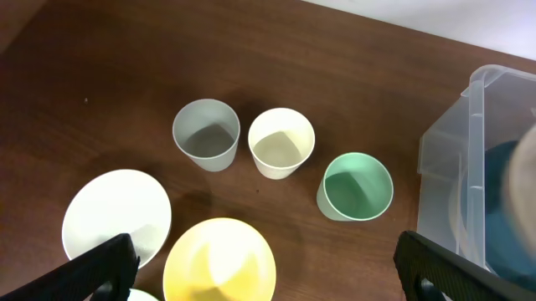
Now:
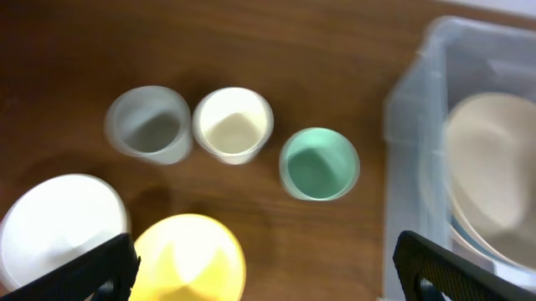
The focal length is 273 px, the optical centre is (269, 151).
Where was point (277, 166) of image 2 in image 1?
[313, 186]
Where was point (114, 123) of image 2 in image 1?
[177, 127]
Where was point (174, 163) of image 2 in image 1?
[219, 171]
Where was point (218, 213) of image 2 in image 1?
[253, 222]
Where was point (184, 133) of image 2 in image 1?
[232, 144]
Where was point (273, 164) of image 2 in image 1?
[308, 183]
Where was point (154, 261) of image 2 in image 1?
[190, 259]
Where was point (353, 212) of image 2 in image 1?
[382, 239]
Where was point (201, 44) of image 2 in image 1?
[253, 68]
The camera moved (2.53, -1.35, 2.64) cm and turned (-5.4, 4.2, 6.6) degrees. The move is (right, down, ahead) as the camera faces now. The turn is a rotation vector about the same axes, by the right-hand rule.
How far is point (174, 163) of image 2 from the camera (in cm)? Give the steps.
In image 1: (219, 171)
Lens distortion: small
Without the rotation = (219, 171) rotated by (5.4, -4.2, -6.6) degrees = (199, 152)
Shift in x = 199 − 174 = 25 px
Pixels from centre = 199 − 269 = -70 px
Depth = (focal length × move right − pixels from centre × move ahead) / shift = (273 × 2.53 − (-70) × 2.64) / 25 = (690.69 − (-184.8)) / 25 = 875.49 / 25 = 35.0 cm
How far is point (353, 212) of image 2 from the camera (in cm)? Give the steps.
In image 1: (382, 239)
Lens distortion: small
Without the rotation = (382, 239) rotated by (5.4, -4.2, -6.6) degrees = (364, 198)
Shift in y = 198 − 212 = -14 px
Pixels from centre = 198 − 151 = 47 px
Depth = (focal length × move down − pixels from centre × move ahead) / shift = (273 × (-1.35) − 47 × 2.64) / (-14) = (-368.55 − 124.08) / (-14) = -492.63 / (-14) = 35.2 cm
